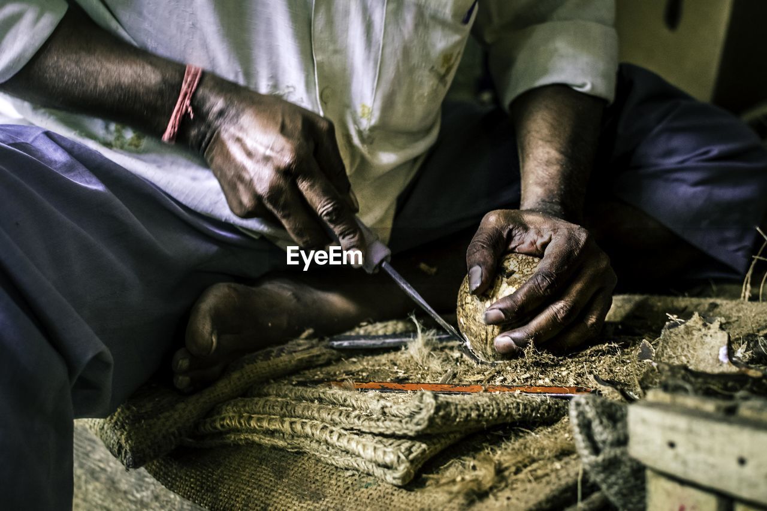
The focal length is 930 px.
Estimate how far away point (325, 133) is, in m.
0.883
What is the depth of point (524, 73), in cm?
106.6
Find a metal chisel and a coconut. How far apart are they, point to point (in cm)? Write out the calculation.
Metal chisel: at (381, 263), depth ≈ 90.4 cm
Coconut: at (482, 301), depth ≈ 84.2 cm
Difference in the image plane ≈ 9.7 cm
Depth difference = 90.4 - 84.2 = 6.2 cm
Straight-line distance = sqrt(difference in the image plane^2 + depth difference^2) = sqrt(9.7^2 + 6.2^2) = 11.5 cm
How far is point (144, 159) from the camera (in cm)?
91.3
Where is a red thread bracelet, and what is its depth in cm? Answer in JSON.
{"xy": [183, 102], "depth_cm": 87.8}
